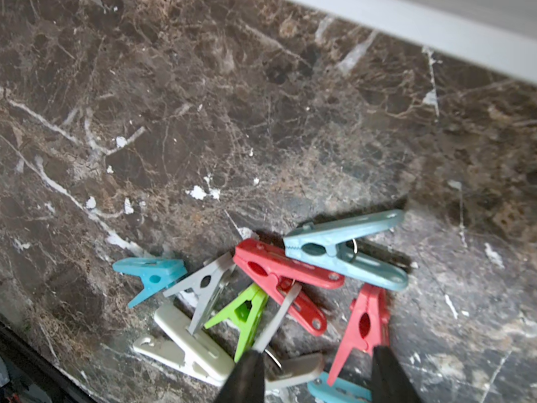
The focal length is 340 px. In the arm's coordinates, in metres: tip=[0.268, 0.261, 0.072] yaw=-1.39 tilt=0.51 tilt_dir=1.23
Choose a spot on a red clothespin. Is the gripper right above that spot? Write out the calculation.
Red clothespin: at (365, 334)
Going straight down, the gripper lands at: (370, 283)
Offset right in the picture ≈ -0.002 m
Offset up in the picture ≈ -0.025 m
Picture right, in the arm's axes = (cos(yaw), sin(yaw)) = (cos(-1.39), sin(-1.39)) = (0.180, -0.984)
Picture up, in the arm's axes = (-sin(yaw), cos(yaw)) = (0.984, 0.180)
Move = offset right × picture right + offset up × picture up = -0.002 × (0.180, -0.984) + (-0.025) × (0.984, 0.180) = (-0.025, -0.003) m
Target = tip + move = (0.268, 0.261) + (-0.025, -0.003) = (0.243, 0.258) m
Length of the move = √((-0.025)² + (-0.003)²) = 0.025 m
Lined up (within 0.02 m)? 0.025 ≥ 0.02, so no
